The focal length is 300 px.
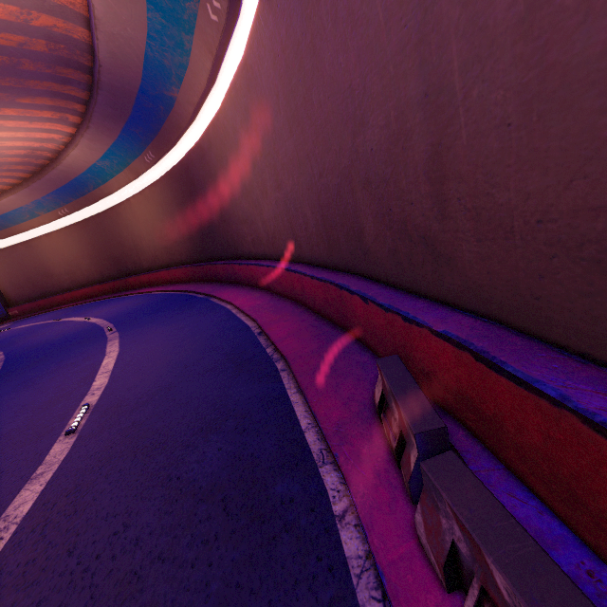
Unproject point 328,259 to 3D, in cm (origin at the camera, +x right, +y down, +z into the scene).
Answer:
(70, -122, 841)

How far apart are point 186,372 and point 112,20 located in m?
12.3

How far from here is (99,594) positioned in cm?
327

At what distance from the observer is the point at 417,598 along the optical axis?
7.94 feet

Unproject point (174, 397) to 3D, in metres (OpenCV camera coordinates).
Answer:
(-2.97, 2.16, 6.96)

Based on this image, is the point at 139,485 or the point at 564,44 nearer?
the point at 564,44

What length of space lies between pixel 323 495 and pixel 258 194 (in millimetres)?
10824

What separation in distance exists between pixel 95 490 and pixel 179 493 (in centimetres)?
165

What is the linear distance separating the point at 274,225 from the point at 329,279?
16.8 ft

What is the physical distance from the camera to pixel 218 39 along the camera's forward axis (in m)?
9.16

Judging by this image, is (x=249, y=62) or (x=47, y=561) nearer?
(x=47, y=561)

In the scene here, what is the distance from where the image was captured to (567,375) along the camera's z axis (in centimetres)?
248

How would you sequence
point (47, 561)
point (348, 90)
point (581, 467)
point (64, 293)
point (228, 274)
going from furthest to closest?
1. point (64, 293)
2. point (228, 274)
3. point (348, 90)
4. point (47, 561)
5. point (581, 467)

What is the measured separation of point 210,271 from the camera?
798 inches

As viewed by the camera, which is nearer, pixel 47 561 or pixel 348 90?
pixel 47 561

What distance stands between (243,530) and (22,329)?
3131 centimetres

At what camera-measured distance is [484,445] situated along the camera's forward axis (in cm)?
352

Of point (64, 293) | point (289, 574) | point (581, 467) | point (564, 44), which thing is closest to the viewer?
point (564, 44)

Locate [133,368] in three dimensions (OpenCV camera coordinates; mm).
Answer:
(-5316, 2029, 9477)

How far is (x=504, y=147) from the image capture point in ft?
8.97

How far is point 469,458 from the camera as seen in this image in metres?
3.43

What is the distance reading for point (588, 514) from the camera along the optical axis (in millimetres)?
2330

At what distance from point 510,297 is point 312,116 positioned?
5509 mm
